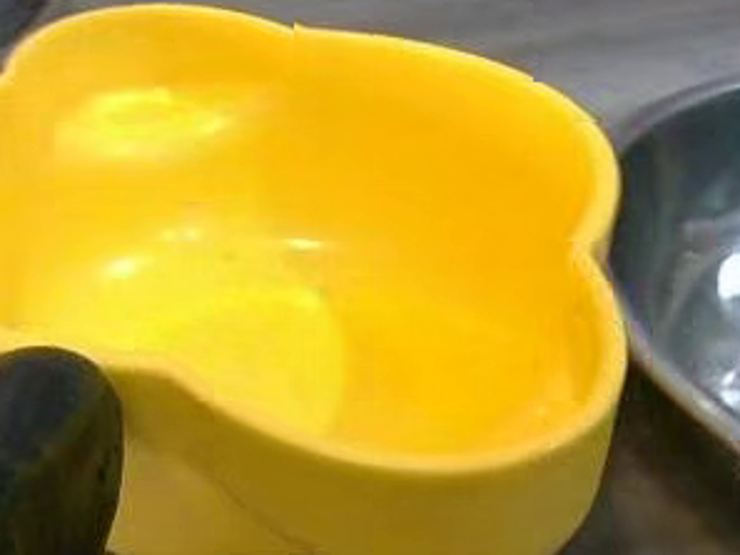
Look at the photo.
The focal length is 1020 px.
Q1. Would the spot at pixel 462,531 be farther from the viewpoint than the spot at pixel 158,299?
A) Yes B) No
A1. B

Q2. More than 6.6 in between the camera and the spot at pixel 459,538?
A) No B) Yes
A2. A

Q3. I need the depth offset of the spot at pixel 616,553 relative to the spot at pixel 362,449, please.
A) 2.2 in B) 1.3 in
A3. A

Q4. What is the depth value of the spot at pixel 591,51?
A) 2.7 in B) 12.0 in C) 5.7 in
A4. B

